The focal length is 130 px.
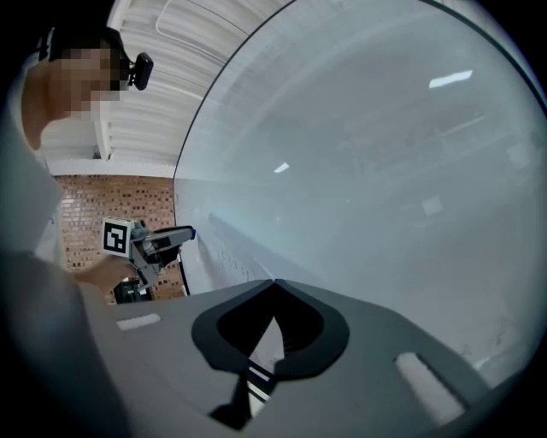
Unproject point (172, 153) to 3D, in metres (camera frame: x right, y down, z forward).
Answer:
(-1.587, -1.008, 1.579)

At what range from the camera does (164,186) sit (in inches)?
64.07

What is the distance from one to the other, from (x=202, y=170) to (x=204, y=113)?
22.2 cm

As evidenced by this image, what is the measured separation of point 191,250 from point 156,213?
71.22 inches

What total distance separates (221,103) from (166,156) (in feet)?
7.182

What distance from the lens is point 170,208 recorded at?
1666mm

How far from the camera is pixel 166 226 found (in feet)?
5.180

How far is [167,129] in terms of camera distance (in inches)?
47.63

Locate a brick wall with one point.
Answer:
[95, 213]

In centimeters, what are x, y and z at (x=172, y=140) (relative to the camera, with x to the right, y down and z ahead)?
(-144.6, -110.0, 138.6)

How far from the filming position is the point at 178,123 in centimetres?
120.5

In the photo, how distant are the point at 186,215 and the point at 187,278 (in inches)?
15.40

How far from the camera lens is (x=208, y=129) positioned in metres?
0.272

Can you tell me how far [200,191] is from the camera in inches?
11.85

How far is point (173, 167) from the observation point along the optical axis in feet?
5.737
